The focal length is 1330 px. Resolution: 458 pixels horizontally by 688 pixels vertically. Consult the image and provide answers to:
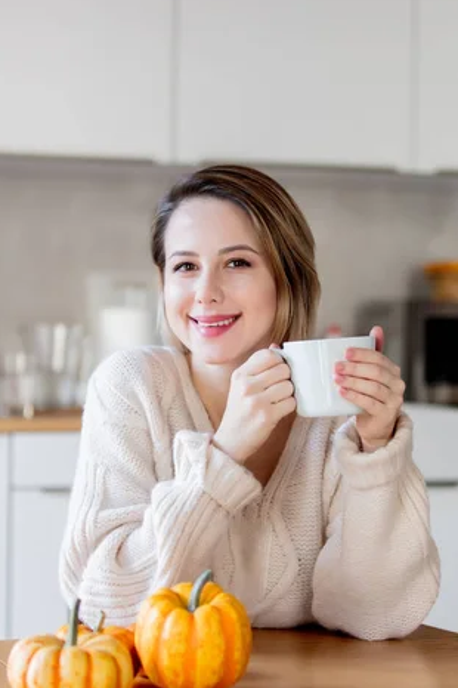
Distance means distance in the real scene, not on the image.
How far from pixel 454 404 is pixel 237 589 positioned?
210 cm

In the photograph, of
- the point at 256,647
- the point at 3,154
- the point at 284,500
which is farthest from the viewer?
the point at 3,154

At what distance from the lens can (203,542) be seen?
148 cm

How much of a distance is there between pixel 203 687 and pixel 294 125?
2.46m

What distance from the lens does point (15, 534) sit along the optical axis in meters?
3.00

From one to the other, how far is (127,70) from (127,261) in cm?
57

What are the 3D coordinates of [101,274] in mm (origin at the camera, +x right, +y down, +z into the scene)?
(-351, -191, 3642)

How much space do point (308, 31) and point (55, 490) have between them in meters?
1.36

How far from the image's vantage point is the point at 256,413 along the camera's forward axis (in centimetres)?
147

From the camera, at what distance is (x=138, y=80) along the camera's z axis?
3321 mm

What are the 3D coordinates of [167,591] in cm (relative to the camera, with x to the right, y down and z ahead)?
(-5, 22, 118)

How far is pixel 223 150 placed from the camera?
338 centimetres

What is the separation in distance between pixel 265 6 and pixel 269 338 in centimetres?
179

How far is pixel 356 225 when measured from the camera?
382 centimetres

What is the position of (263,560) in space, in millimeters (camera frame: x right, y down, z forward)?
(41, 256, 1582)

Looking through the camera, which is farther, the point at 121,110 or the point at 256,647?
the point at 121,110

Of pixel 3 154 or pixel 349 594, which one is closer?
pixel 349 594

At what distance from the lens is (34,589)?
2999 millimetres

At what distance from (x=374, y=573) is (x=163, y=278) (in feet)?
1.85

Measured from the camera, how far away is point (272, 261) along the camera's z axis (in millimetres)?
1770

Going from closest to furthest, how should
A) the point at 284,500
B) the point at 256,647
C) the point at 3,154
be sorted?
the point at 256,647
the point at 284,500
the point at 3,154

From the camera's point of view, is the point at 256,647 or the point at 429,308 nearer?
the point at 256,647

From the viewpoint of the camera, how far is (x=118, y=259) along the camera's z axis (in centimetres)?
365
